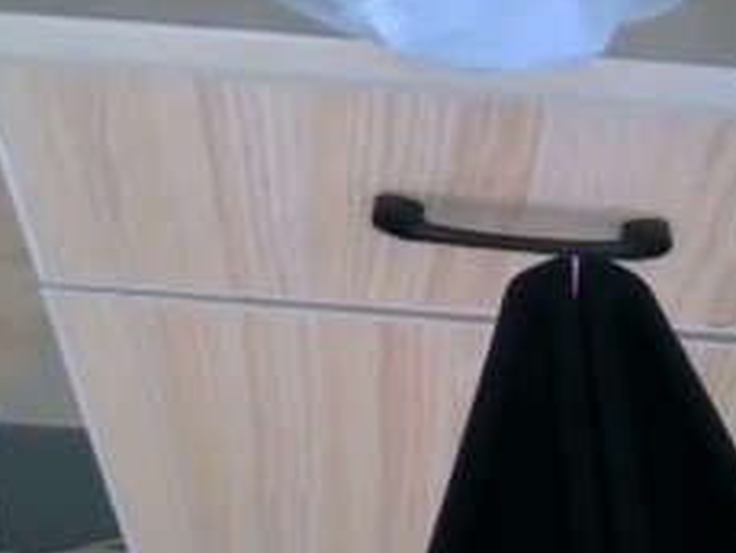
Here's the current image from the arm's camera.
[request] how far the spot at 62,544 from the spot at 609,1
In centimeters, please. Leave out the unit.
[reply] 120.0
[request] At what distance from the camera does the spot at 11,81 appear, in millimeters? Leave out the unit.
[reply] 456
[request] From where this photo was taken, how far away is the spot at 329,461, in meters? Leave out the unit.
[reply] 0.574
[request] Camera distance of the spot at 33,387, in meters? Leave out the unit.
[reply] 1.417
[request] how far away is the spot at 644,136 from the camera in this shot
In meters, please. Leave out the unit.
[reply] 0.419
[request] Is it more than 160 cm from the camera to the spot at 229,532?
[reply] No
